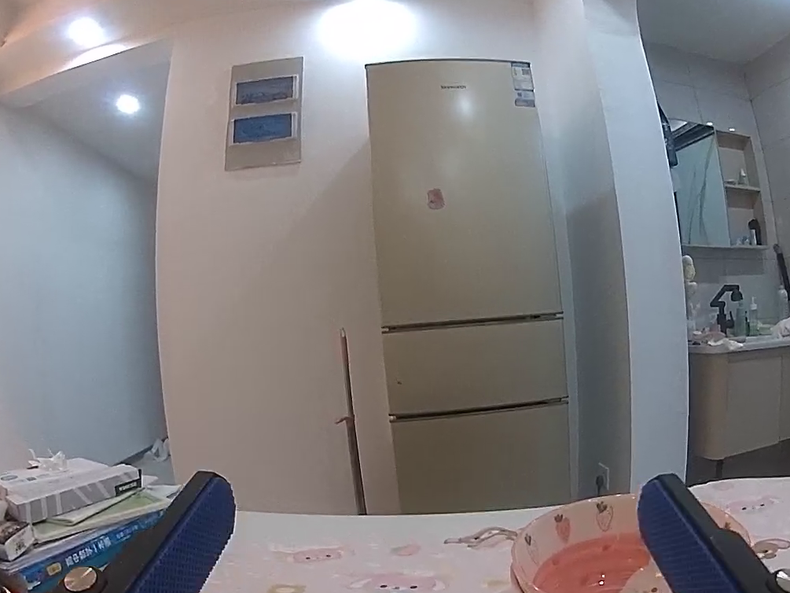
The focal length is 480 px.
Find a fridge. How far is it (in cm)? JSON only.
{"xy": [463, 206], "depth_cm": 132.6}
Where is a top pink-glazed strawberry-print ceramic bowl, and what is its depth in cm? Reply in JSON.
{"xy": [585, 565], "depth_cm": 25.2}
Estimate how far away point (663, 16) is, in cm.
170.3
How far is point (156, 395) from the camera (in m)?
3.580
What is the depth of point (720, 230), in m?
1.925
